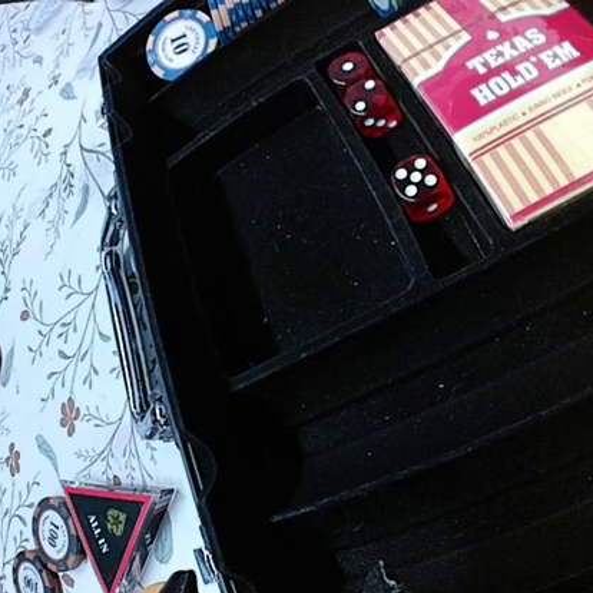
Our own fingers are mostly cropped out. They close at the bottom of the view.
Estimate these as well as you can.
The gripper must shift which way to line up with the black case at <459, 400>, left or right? Right, no doubt.
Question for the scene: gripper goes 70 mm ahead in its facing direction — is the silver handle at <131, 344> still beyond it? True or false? True.
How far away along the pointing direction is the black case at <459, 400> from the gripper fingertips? Around 5.4 cm to go.
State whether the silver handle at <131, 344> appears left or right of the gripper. Easy: left.
